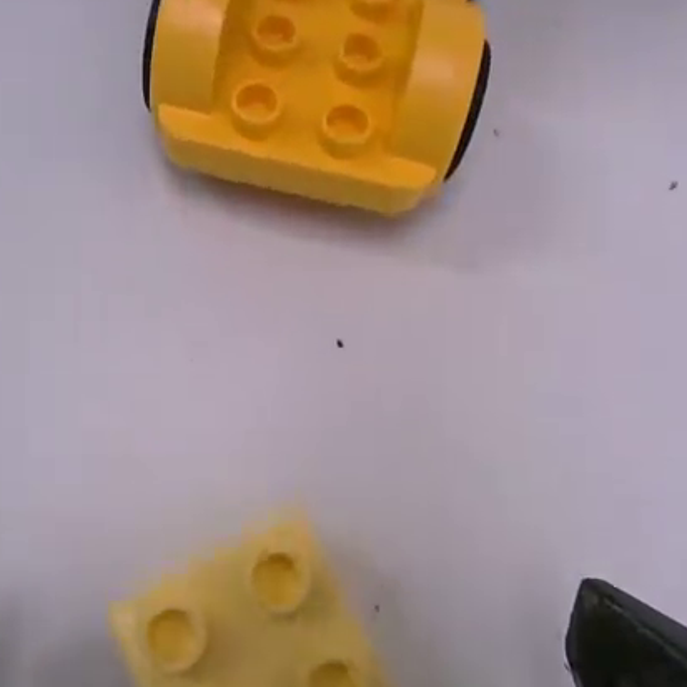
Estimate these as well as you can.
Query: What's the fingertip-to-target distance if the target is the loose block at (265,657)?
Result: 0.5 centimeters
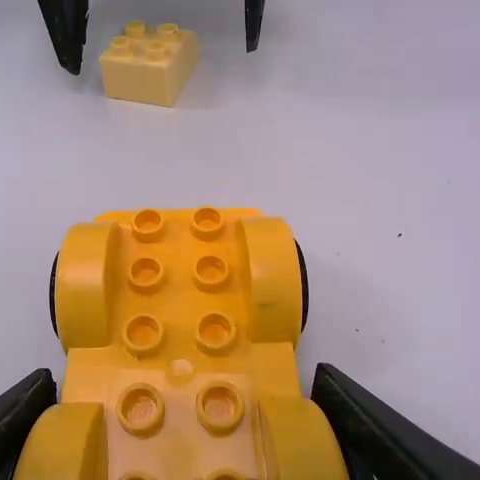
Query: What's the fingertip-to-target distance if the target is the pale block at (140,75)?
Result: 13.5 centimeters
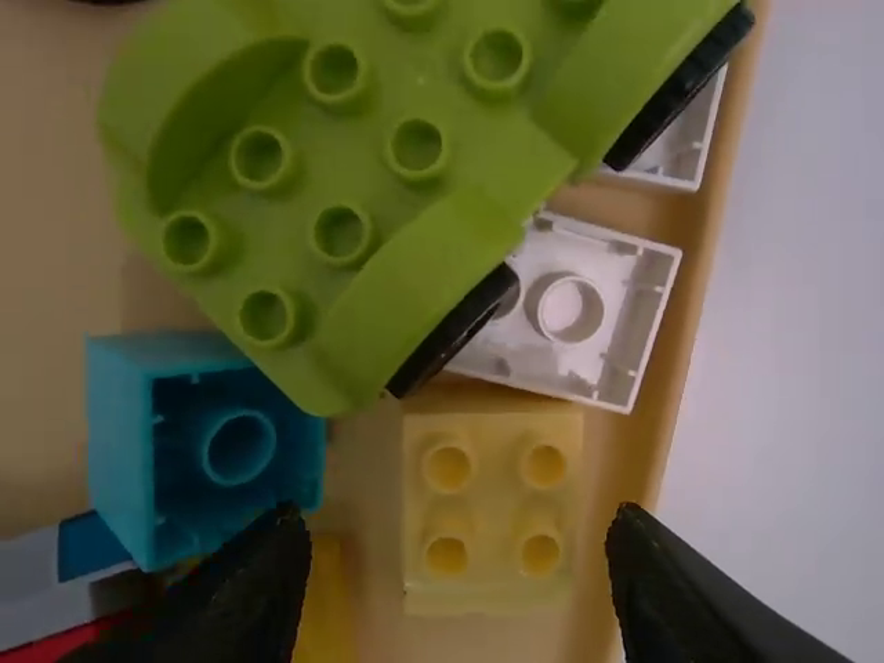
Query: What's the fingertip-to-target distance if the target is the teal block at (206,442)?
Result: 4.5 centimeters
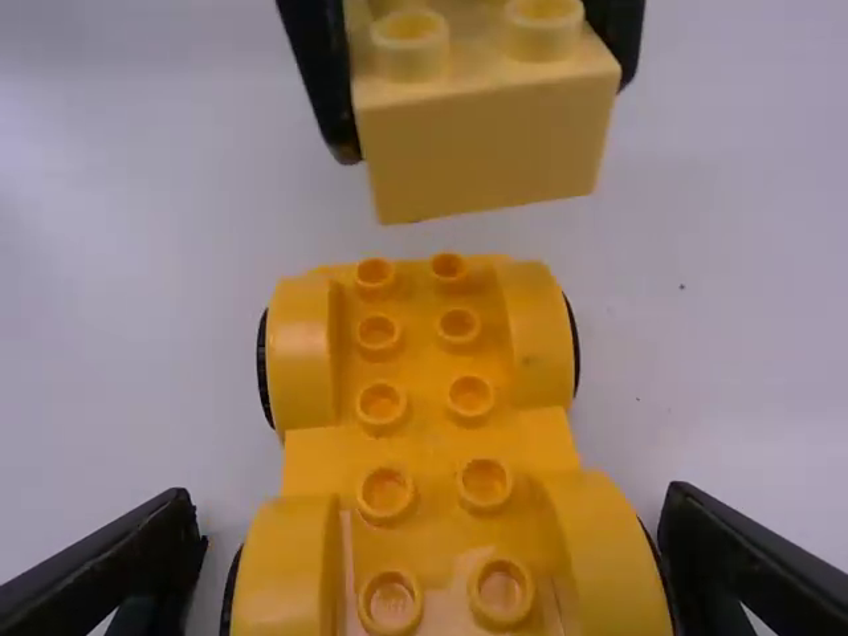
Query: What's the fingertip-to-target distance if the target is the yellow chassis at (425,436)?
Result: 1.5 centimeters
